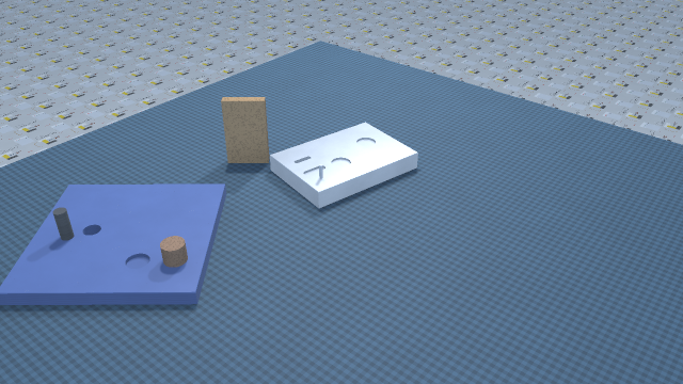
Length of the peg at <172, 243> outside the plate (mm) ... 24
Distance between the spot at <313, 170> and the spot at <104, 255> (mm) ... 297
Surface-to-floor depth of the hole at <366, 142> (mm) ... 3
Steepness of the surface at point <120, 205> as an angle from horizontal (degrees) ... 0
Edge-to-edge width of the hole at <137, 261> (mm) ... 27
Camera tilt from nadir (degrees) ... 57
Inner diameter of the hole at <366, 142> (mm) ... 29
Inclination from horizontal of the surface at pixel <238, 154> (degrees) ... 90
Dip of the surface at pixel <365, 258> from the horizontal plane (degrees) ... 0
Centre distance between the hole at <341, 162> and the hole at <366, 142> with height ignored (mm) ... 72
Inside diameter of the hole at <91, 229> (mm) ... 22
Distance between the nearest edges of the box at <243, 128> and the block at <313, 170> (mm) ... 18
